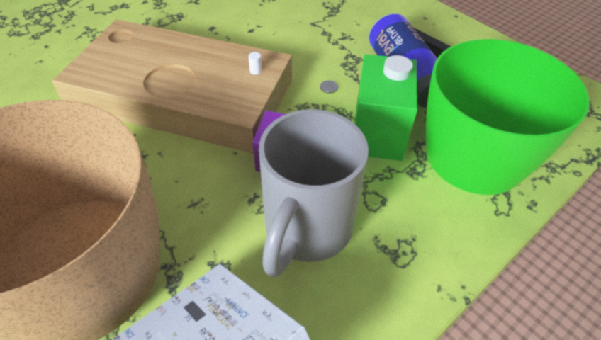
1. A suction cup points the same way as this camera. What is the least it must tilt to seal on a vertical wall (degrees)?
50
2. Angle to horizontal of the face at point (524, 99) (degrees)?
80
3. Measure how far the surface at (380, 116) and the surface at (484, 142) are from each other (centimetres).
8
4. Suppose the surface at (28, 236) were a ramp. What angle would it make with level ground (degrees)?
0
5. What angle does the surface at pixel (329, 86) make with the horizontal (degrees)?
0
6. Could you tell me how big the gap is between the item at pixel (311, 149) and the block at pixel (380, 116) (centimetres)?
5
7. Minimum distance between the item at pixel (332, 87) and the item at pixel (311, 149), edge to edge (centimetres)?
12
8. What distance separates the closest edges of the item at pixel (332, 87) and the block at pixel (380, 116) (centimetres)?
3
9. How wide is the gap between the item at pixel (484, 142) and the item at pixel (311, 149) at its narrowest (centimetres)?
7
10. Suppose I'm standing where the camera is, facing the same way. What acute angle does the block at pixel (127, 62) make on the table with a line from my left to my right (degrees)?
17
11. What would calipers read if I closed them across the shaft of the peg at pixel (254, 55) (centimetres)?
1
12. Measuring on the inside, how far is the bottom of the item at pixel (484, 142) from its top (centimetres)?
8
